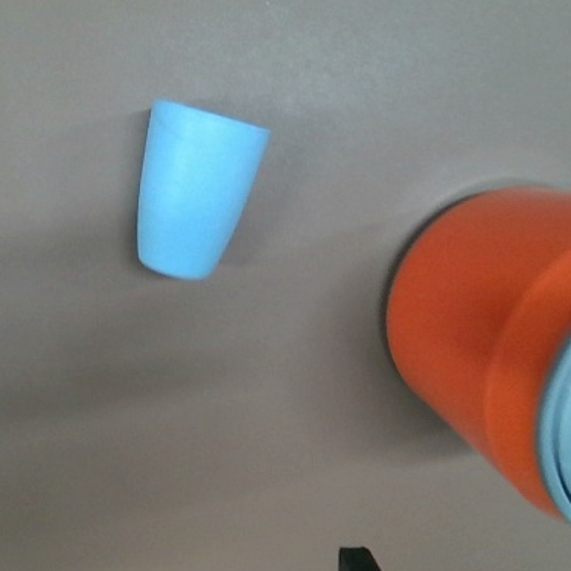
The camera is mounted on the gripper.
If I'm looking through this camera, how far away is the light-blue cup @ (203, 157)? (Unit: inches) It's about 14.2 in away.
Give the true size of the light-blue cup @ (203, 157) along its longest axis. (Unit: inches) around 4.3 in
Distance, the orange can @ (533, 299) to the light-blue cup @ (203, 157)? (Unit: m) Just about 0.200 m.
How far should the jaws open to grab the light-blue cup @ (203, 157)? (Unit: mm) Somewhere near 69 mm.
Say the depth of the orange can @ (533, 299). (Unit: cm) Maybe 28.4 cm.
